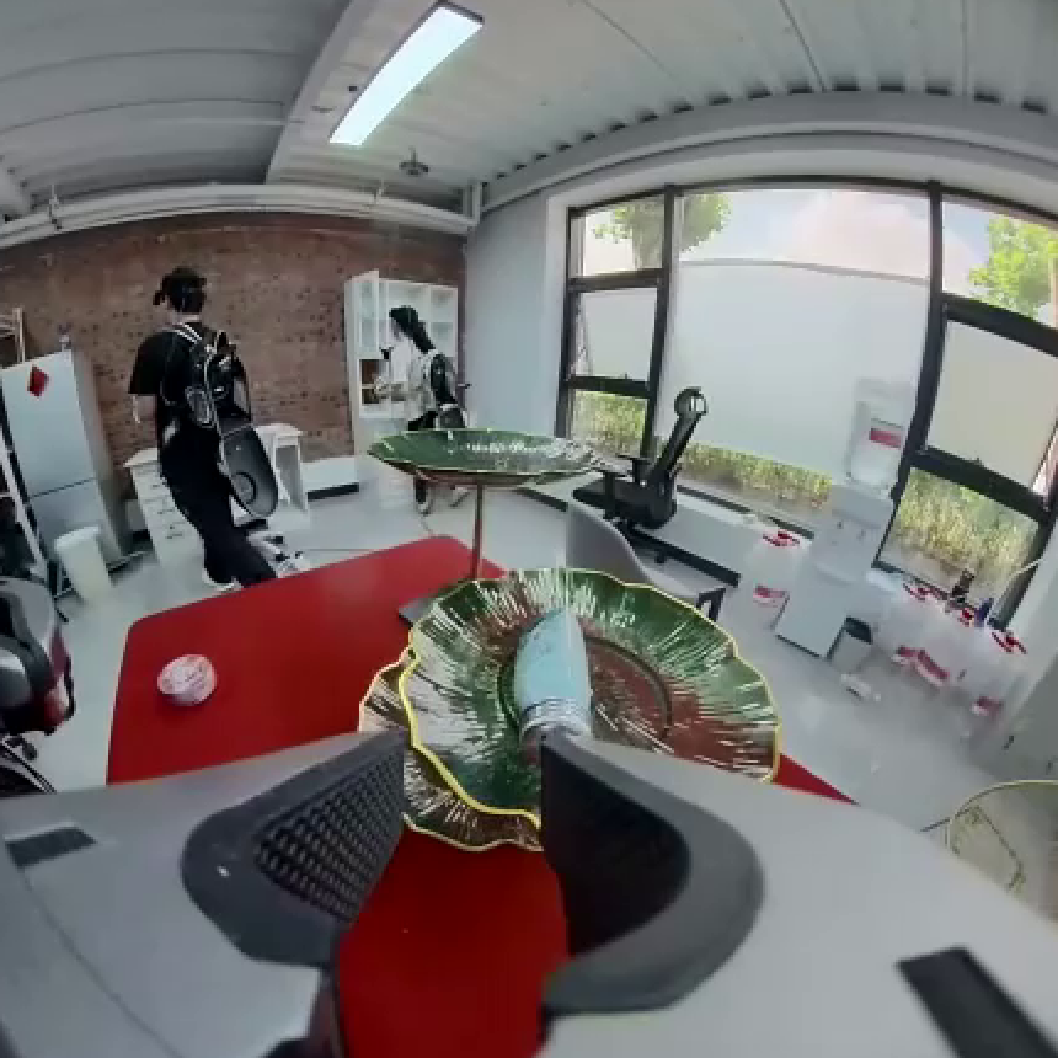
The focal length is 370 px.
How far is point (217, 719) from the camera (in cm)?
35.2
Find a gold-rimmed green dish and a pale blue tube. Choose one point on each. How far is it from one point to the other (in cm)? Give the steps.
Gold-rimmed green dish: pixel (687, 665), depth ≈ 21.0 cm
Pale blue tube: pixel (547, 675), depth ≈ 17.7 cm
Offset across the image ≈ 9.7 cm
Depth offset = 21.0 − 17.7 = 3.3 cm
Distance = √(offset across the image² + depth offset²) = √(9.7² + 3.3²) = 10.2 cm
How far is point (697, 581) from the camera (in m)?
2.210
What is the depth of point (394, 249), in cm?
285.6
